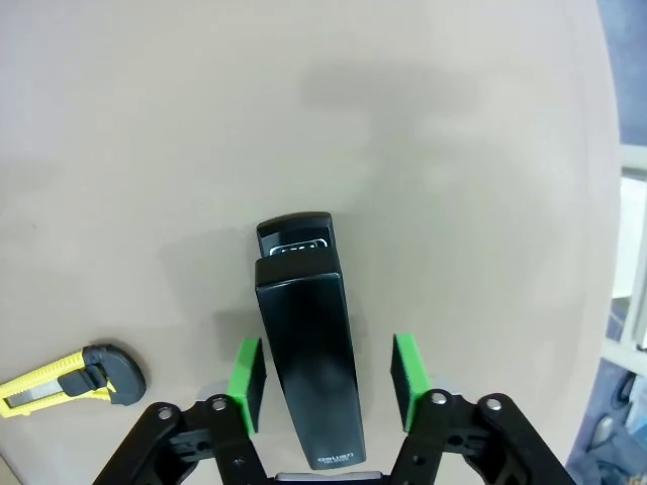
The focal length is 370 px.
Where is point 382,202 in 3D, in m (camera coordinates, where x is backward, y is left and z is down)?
(-0.157, -0.025, -0.021)

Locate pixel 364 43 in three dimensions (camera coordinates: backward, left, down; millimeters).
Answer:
(-139, -17, -88)

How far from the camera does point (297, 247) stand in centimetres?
14.7

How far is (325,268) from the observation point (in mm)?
114

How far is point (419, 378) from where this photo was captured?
0.113 meters

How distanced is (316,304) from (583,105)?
0.177m

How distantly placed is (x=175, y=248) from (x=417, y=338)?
12.3cm

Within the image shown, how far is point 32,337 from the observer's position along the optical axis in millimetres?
161

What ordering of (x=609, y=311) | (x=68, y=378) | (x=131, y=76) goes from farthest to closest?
(x=609, y=311) → (x=68, y=378) → (x=131, y=76)

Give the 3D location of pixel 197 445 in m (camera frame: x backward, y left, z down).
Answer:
(-0.093, 0.037, 0.057)

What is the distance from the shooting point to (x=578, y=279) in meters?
0.178

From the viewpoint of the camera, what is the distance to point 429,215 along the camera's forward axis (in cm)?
16.0

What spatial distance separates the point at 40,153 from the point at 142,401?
0.467ft

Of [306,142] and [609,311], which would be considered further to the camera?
[609,311]

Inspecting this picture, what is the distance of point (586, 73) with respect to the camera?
0.148 m

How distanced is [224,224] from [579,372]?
0.786 feet

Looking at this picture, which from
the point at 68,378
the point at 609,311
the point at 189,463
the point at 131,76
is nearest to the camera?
the point at 189,463

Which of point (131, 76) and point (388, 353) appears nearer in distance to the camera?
point (131, 76)

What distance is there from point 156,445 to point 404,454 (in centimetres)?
6.7

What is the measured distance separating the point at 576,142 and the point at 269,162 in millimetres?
160

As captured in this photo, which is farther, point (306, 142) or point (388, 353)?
point (388, 353)

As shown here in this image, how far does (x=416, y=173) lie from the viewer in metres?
0.155

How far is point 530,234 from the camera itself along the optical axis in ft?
0.549
